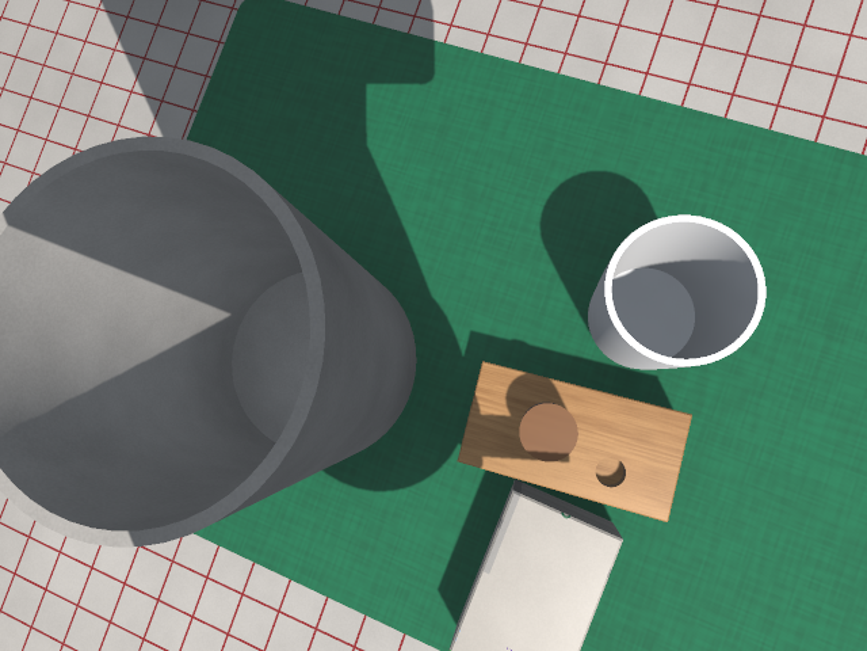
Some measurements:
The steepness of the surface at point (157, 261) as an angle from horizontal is 88 degrees.
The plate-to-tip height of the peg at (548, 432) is 2.0 cm.
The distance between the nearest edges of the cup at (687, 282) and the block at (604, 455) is 1.2 cm.
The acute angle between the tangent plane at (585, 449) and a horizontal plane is 0 degrees.
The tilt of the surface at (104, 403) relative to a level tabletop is 88 degrees.
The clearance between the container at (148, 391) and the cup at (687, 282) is 7.1 cm.
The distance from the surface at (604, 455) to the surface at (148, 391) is 16.6 cm.
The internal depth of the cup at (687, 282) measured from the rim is 6.4 cm.
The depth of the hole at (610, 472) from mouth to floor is 0.6 cm.
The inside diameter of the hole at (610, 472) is 1.1 cm.
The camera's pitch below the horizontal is 79 degrees.
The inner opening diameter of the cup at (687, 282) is 4.2 cm.
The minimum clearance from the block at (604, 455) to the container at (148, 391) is 2.8 cm.
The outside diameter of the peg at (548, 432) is 2.0 cm.
